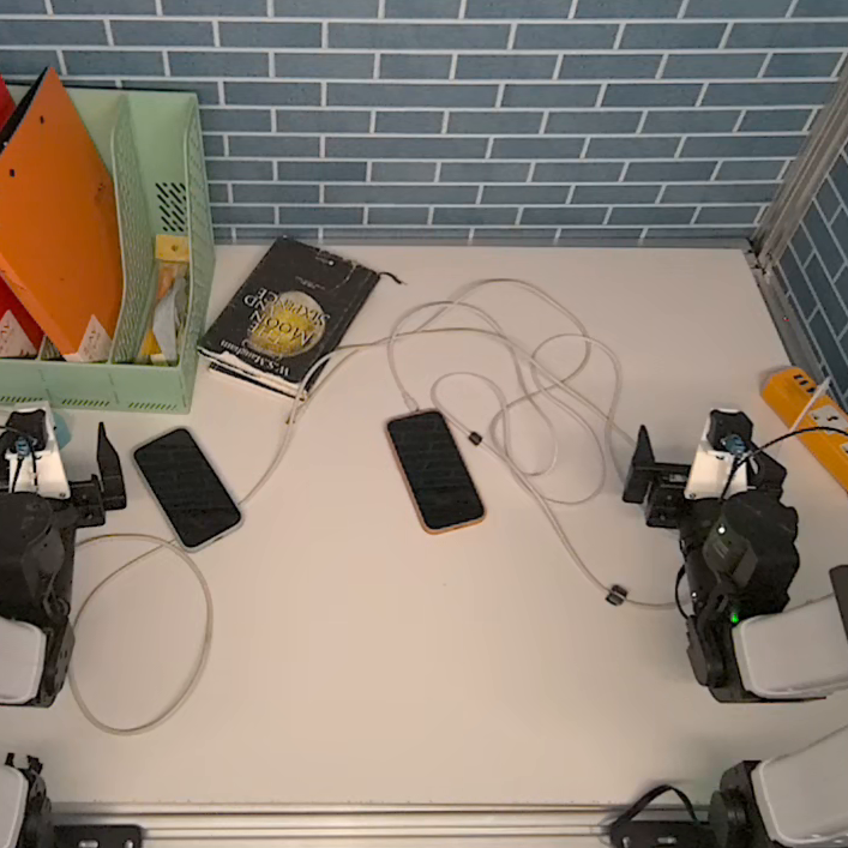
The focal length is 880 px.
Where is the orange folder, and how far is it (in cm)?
(54, 179), 98.4 cm
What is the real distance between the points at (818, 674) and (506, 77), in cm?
71.7
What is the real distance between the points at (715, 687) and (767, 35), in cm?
73.2
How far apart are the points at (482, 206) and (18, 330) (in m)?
0.633
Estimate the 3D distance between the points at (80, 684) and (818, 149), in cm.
107.3
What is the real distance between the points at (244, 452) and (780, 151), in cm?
80.0
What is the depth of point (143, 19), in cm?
100.6
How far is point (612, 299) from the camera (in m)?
1.187
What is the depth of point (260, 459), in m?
1.008
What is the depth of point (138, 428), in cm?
103.9
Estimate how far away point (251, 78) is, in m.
1.066
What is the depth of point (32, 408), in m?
0.782
